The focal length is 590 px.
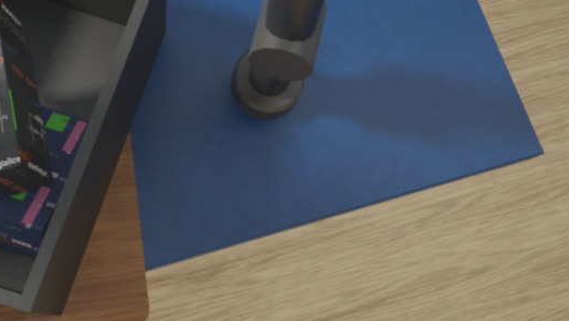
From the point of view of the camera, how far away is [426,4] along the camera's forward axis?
2.816ft

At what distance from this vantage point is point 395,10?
0.846 m

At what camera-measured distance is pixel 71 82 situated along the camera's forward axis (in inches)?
28.36

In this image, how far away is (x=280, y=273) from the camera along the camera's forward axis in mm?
1621

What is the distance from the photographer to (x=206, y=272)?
5.184 ft

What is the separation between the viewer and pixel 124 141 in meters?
0.711
